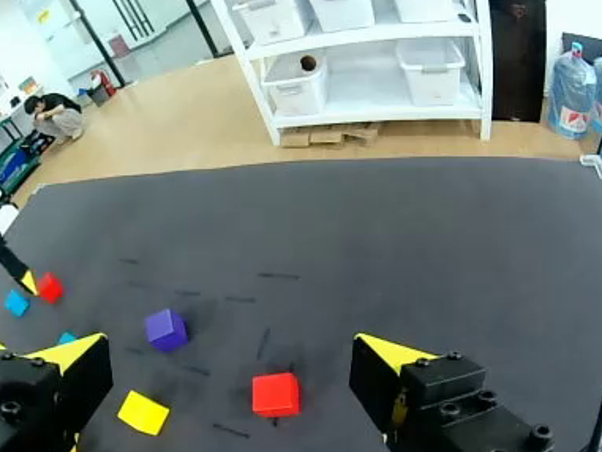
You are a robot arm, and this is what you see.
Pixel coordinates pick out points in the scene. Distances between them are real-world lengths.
<question>How far is it from pixel (155, 65) over to pixel (87, 299)? Reply in plain English.</question>
<answer>I'd say 4.35 m.</answer>
<question>What's the camera depth reading for pixel (321, 45)? Reply in plain English.</question>
<answer>Roughly 1.31 m.</answer>
<question>how far past pixel (195, 106) is pixel (114, 101), depth-wise
Reply in plain English.</question>
<answer>1.05 m behind.</answer>
